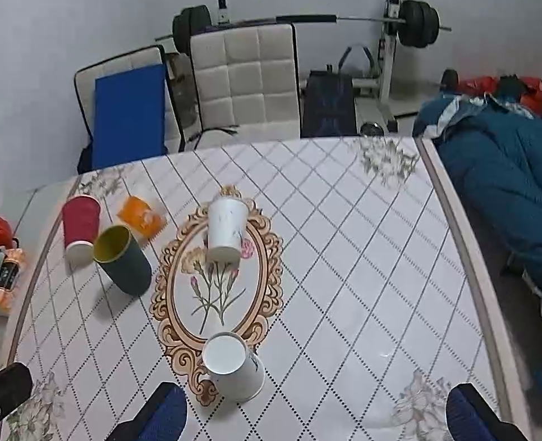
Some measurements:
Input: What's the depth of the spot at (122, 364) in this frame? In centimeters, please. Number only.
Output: 45.1
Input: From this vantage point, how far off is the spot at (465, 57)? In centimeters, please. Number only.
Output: 207.6
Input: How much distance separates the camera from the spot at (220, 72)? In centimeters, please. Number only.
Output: 125.2
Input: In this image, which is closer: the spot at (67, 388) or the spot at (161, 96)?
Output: spot at (67, 388)
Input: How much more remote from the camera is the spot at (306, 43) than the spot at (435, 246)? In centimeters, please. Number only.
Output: 156.9
